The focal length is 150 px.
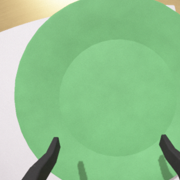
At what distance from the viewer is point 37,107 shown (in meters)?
0.174

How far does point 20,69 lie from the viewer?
6.46 inches

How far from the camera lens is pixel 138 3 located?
0.477 feet

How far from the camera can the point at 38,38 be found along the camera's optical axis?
0.160 m

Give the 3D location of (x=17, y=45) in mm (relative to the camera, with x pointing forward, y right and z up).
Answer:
(184, -96, 59)

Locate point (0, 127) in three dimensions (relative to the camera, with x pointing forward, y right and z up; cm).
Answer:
(19.7, -13.2, -5.3)

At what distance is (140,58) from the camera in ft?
0.540

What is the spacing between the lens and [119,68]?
16.8cm

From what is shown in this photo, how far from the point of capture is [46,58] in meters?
0.168

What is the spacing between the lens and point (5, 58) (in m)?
0.187
